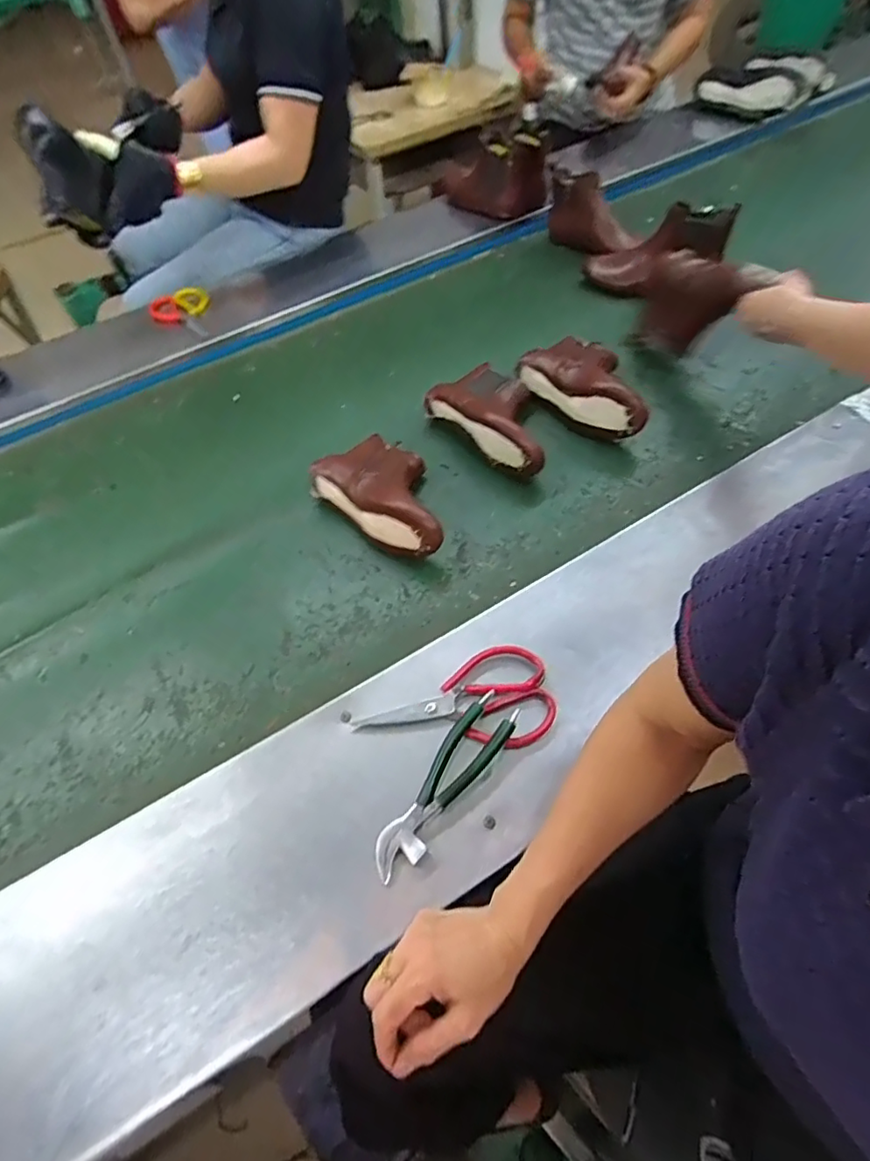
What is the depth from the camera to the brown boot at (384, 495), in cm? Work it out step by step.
Edges: (317, 459), (434, 553)
Actual size across the view ≈ 20.2 cm
Size in pixels = √((434 − 317)² + (553 − 459)²) = 150 px
Focal length ≈ 580 px
Distance = focal length × actual size ÷ size in pixels = 580 × 20.2 ÷ 150 = 78.1 cm
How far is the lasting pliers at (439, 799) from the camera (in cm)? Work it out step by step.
Edges: (515, 710), (385, 887)
Actual size across the view ≈ 20.8 cm
Size in pixels = √((515 − 385)² + (887 − 710)²) = 220 px
Distance = focal length × actual size ÷ size in pixels = 580 × 20.8 ÷ 220 = 54.8 cm
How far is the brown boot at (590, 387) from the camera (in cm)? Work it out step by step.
Edges: (527, 351), (639, 432)
Actual size across the view ≈ 20.5 cm
Size in pixels = √((639 − 527)² + (432 − 351)²) = 138 px
Distance = focal length × actual size ÷ size in pixels = 580 × 20.5 ÷ 138 = 86.2 cm
